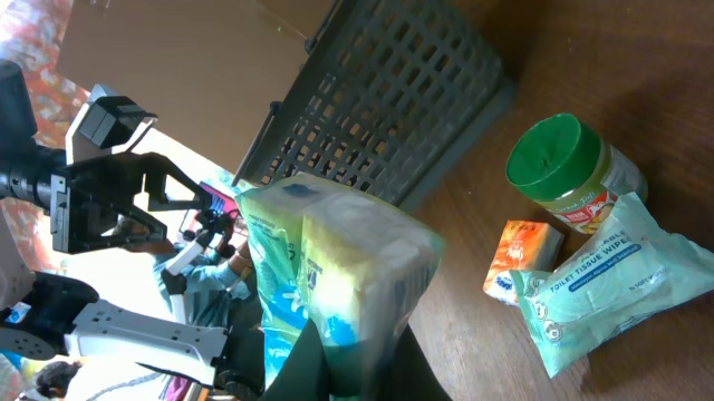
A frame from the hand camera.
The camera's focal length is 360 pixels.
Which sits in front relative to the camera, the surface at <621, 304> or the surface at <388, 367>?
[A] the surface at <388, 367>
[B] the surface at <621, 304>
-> A
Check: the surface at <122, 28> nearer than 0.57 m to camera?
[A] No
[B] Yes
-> A
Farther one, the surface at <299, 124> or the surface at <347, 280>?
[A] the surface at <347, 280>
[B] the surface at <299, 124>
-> B
